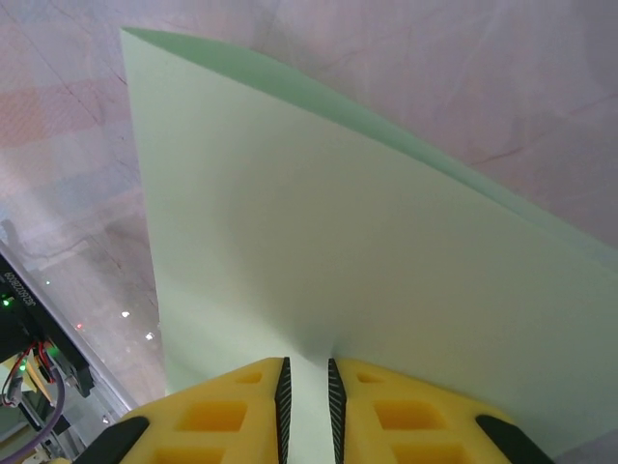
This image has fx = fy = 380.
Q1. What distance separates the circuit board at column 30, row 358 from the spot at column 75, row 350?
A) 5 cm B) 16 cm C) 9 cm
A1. C)

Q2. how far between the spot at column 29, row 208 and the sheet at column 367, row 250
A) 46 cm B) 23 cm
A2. B)

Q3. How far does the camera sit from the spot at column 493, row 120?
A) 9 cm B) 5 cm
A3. B)

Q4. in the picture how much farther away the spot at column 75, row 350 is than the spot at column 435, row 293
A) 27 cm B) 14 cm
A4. A)

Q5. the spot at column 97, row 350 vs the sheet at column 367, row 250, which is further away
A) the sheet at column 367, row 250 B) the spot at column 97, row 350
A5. B)

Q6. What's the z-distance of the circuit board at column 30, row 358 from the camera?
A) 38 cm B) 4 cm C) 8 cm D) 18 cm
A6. A)

